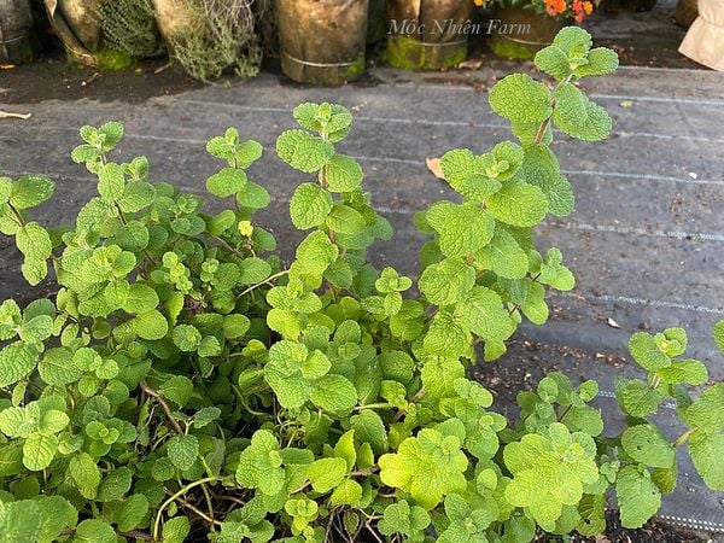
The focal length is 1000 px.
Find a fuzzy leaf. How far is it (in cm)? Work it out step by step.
Pixel: (636, 496)
Edge pixels: (632, 466), (640, 526)
Size in the image = sqrt((640 - 632)**2 + (526 - 466)**2) = 61 px
Real size ~ 3.4 cm
Depth = focal length * real size / size in the image = 1000 * 3.4 / 61 = 55.7 cm
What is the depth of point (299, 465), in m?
0.534
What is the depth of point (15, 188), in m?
0.558
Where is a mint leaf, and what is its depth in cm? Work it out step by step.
Pixel: (460, 227)
Edge pixels: (426, 216), (491, 238)
Size in the image = sqrt((491 - 426)**2 + (238 - 216)**2) = 69 px
Real size ~ 3.5 cm
Depth = focal length * real size / size in the image = 1000 * 3.5 / 69 = 50.7 cm
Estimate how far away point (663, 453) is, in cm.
55.0
